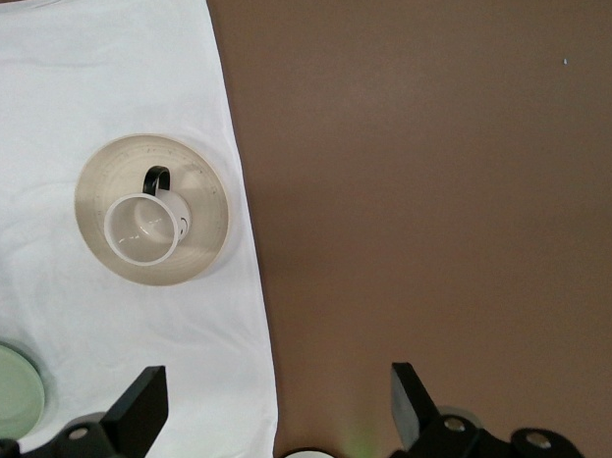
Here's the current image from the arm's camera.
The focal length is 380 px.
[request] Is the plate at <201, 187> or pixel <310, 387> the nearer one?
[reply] plate at <201, 187>
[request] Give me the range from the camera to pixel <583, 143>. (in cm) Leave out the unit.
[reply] 56.4
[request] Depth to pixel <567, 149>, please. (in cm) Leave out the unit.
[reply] 56.5
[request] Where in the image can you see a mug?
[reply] <141, 229>
